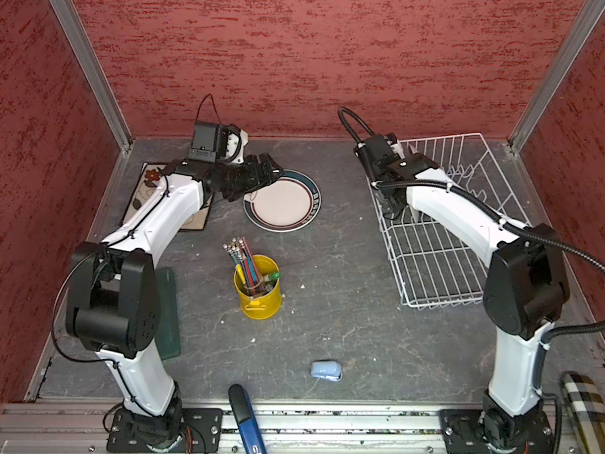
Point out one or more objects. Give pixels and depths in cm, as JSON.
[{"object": "square floral plate", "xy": [199, 220], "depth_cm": 102.5}, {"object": "yellow pencil cup", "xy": [259, 297], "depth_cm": 80.3}, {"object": "green rectangular block", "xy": [167, 346], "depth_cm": 83.9}, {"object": "blue black stapler", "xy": [237, 393], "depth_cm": 74.6}, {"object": "plaid tape roll", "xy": [595, 427], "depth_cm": 73.1}, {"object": "coloured pencils bundle", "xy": [242, 255], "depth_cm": 80.4}]
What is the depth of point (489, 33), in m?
1.01
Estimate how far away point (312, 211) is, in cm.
106.7
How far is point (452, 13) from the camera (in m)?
0.97
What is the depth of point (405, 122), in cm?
123.5
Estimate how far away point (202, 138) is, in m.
0.72
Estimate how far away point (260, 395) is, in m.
0.80
